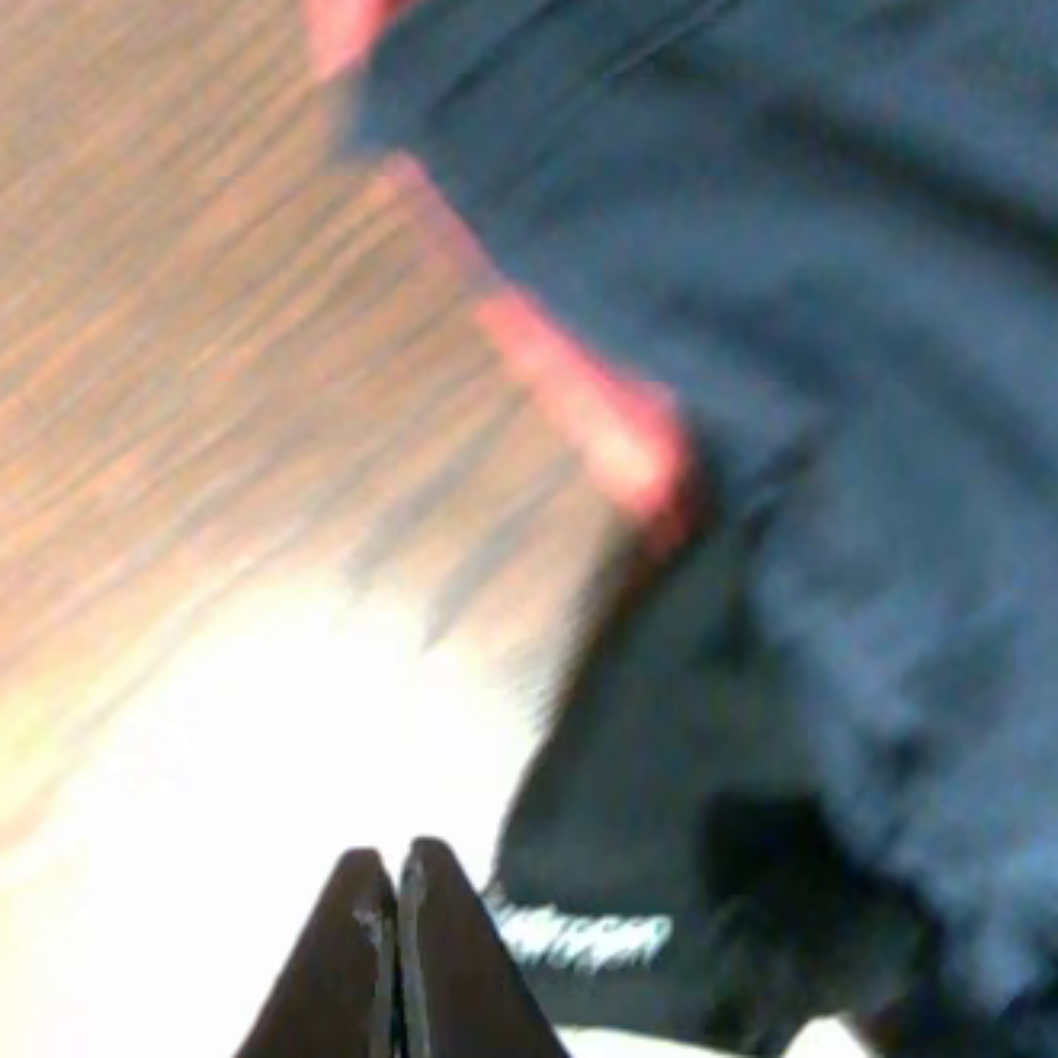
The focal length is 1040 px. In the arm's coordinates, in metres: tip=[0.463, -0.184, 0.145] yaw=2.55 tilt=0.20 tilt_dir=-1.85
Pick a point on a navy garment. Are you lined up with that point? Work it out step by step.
Navy garment: at (985, 222)
Spot straight below the gripper: (432, 536)
Error right in the image ≈ 0.114 m
Error up in the image ≈ 0.072 m
Image right, in the arm's axes = (cos(yaw), sin(yaw)) = (cos(2.55), sin(2.55)) = (-0.830, 0.558)
Image up, in the arm's axes = (-sin(yaw), cos(yaw)) = (-0.558, -0.830)
Move = error right × image right + error up × image up = 0.114 × (-0.830, 0.558) + 0.072 × (-0.558, -0.830) = (-0.135, 0.004) m
Target = tip + move = (0.463, -0.184) + (-0.135, 0.004) = (0.328, -0.180) m
Length of the move = √((-0.135)² + 0.004²) = 0.135 m
Lined up (within 0.02 m)? 0.135 ≥ 0.02, so no
